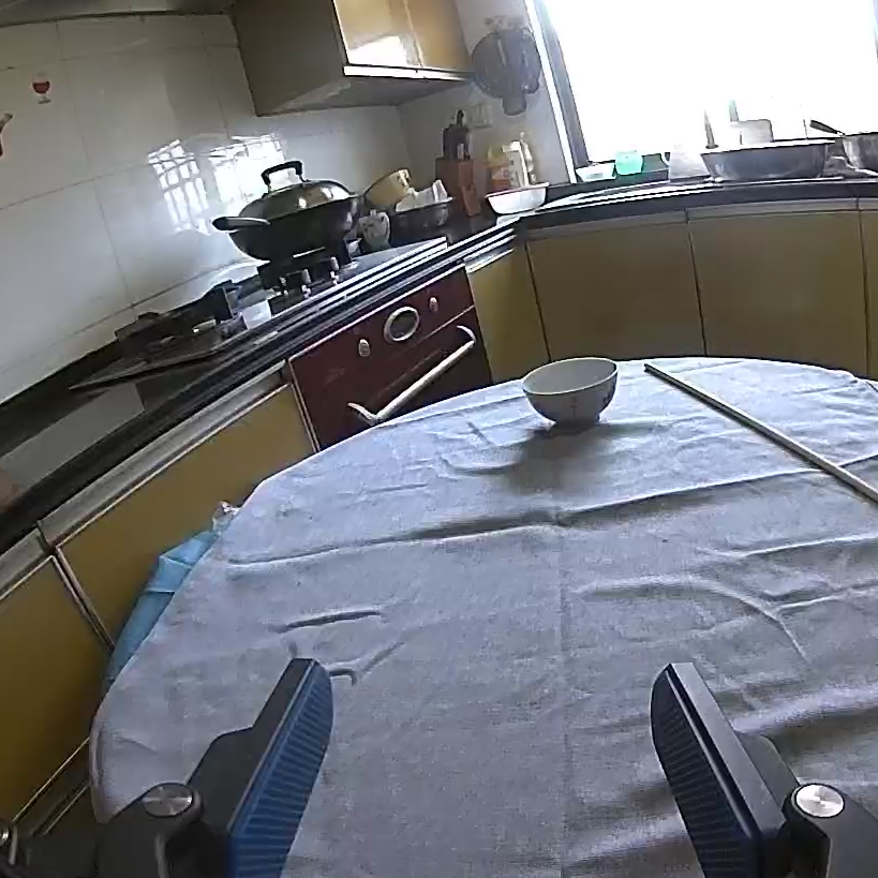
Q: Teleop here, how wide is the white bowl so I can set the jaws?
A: Approximately 10.0 cm
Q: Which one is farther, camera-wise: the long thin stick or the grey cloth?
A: The long thin stick
